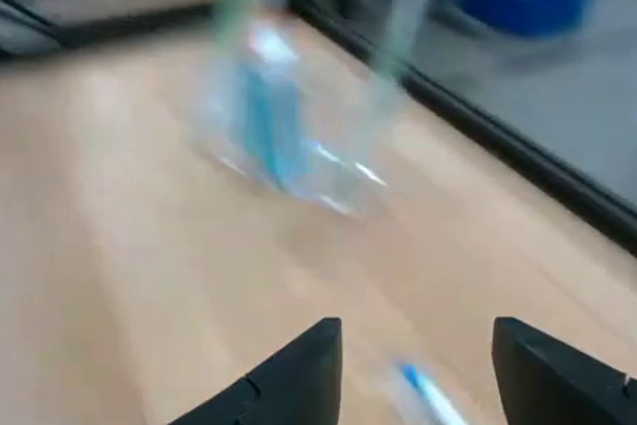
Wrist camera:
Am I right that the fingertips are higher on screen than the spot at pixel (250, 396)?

yes

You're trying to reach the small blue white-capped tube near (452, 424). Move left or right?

right

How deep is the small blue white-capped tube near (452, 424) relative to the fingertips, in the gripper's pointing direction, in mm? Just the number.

93

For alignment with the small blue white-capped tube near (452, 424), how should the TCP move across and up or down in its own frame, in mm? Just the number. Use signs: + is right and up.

[29, -104]

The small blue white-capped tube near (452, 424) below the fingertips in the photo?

yes

